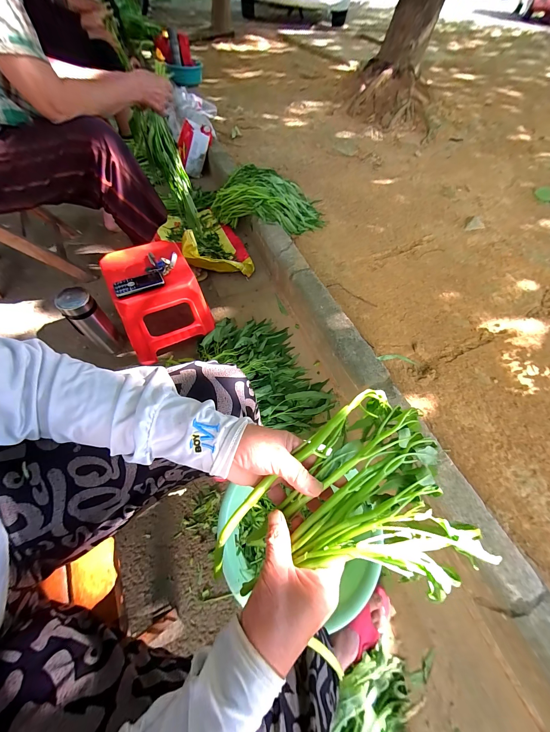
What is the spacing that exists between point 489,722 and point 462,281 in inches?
47.90

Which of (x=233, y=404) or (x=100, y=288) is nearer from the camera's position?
(x=233, y=404)

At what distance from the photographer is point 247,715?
6.64 inches

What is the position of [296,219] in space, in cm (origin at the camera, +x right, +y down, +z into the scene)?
(9.7, -65.2, 113.5)

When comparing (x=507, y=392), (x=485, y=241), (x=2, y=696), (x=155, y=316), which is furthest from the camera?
(x=485, y=241)

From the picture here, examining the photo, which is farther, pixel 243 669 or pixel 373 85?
pixel 373 85

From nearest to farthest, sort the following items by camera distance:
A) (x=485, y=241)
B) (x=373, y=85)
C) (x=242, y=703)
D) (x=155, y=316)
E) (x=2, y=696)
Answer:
1. (x=242, y=703)
2. (x=2, y=696)
3. (x=155, y=316)
4. (x=485, y=241)
5. (x=373, y=85)

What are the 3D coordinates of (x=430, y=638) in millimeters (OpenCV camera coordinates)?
(334, 586, 547)

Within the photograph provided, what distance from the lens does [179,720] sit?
178 mm

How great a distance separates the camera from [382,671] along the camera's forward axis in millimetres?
489

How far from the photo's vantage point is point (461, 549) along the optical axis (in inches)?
9.56

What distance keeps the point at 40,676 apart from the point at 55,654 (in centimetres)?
1.7

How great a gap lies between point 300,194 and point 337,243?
0.382 m

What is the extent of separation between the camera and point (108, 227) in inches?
43.96

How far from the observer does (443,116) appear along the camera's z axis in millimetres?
1778

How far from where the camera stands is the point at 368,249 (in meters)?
1.093

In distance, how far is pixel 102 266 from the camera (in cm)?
71.5

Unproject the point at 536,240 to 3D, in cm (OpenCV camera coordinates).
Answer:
(124.0, -59.7, 120.6)

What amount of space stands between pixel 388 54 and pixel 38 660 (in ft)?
10.216

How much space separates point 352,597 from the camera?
0.494 meters

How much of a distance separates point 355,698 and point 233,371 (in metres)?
0.616

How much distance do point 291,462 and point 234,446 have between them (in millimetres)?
62

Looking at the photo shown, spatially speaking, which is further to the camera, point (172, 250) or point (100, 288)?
point (100, 288)
